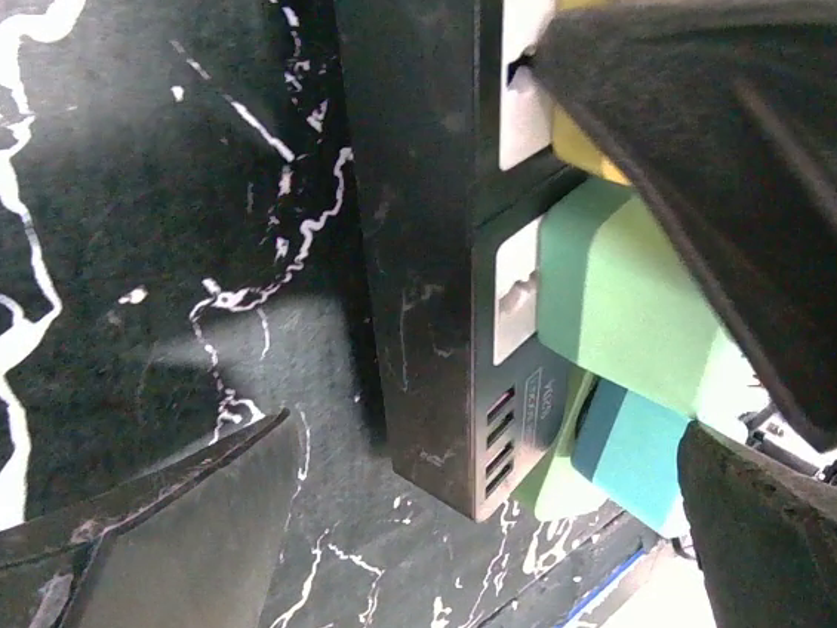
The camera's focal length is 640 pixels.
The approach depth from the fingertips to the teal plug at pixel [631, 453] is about 2.4 centimetres.
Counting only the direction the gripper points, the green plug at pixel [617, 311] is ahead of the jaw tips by 0.8 centimetres.
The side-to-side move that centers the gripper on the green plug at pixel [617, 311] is 2.8 centimetres right.
